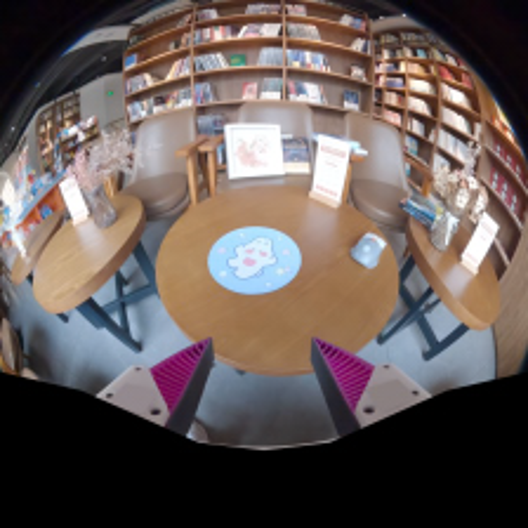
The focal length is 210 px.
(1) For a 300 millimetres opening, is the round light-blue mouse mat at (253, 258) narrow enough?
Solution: Yes.
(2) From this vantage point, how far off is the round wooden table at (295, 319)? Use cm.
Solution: 34.9 centimetres.
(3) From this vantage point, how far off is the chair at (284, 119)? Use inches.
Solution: 37.6 inches.
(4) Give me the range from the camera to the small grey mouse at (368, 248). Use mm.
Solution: 425 millimetres.
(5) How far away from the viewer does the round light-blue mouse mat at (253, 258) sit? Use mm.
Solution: 448 millimetres.
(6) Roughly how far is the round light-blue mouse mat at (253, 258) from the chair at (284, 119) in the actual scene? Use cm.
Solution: 96.1 centimetres.
